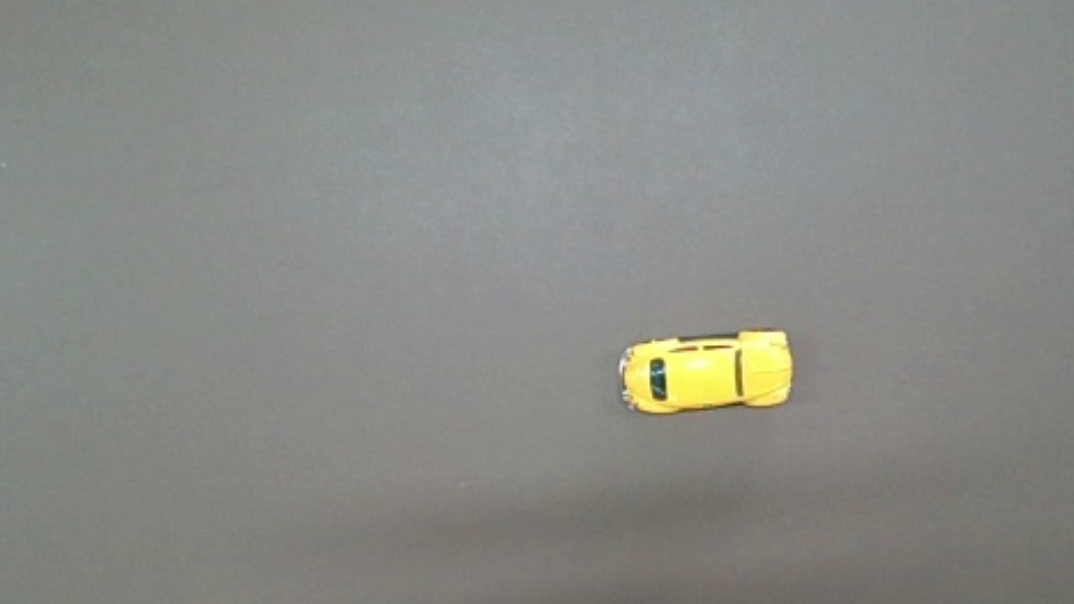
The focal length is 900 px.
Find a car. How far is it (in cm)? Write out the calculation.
Position in the image: (701, 372)
Opposite edges: (620, 378), (790, 366)
Size in the image = √((790 − 620)² + (378 − 366)²) = 170 px
Physical size ≈ 10.7 cm
Depth = focal length × physical size / size in the image = 900 × 10.7 / 170 = 56.6 cm
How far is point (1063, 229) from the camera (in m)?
0.568
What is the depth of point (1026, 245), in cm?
57.0
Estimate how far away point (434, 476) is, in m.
0.596
